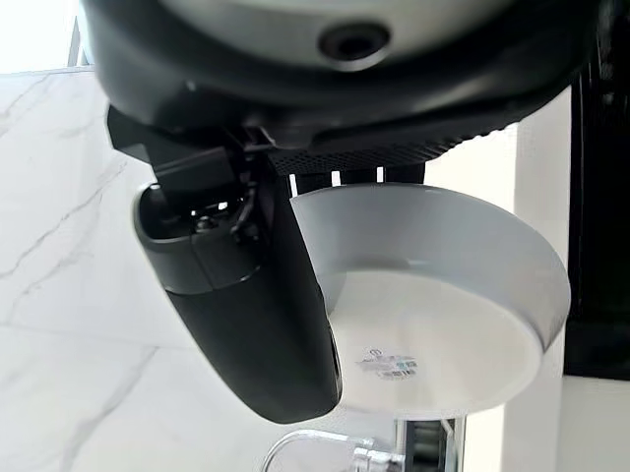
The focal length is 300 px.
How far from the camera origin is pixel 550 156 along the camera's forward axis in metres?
0.22

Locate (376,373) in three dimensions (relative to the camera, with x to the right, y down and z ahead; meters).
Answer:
(0.035, 0.072, 0.168)

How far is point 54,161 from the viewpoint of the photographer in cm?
90.4

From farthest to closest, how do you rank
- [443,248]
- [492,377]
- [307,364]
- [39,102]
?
[39,102] > [492,377] > [443,248] > [307,364]

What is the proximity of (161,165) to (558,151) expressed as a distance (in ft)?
0.88

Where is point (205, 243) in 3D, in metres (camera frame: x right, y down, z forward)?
(-0.020, 0.000, 0.054)

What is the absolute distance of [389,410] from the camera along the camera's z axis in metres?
0.20

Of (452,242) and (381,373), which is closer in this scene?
(452,242)

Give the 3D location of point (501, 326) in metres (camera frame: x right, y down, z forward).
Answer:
(0.079, 0.034, 0.124)

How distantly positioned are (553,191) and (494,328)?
0.491 ft

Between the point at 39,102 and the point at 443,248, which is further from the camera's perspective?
the point at 39,102

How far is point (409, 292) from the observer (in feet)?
0.39

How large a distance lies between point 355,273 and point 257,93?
82mm

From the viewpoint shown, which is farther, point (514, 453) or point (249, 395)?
point (514, 453)

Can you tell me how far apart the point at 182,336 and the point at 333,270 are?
0.80 meters

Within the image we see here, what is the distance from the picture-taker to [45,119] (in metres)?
0.92

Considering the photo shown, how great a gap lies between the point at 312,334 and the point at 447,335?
89 millimetres

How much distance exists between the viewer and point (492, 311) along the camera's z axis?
0.12m

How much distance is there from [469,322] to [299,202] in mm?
88

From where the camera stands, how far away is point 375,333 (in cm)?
14.3

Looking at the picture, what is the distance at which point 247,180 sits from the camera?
57 mm

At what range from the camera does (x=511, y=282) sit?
0.12m

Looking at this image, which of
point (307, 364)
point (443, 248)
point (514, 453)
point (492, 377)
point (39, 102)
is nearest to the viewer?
point (307, 364)
